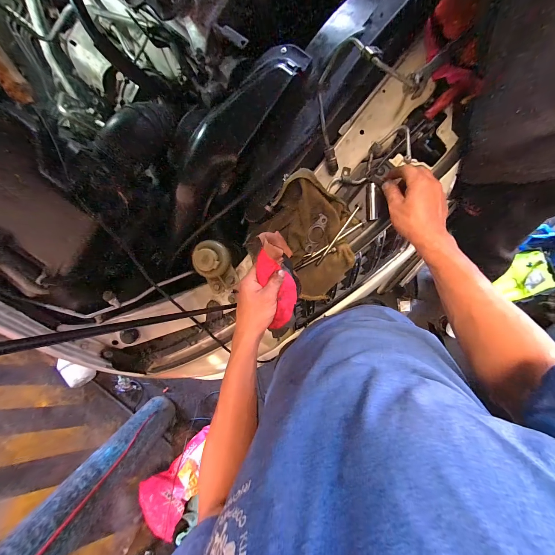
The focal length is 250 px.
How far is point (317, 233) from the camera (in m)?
0.472
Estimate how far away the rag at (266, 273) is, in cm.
42.9
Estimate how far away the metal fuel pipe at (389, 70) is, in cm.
38.3
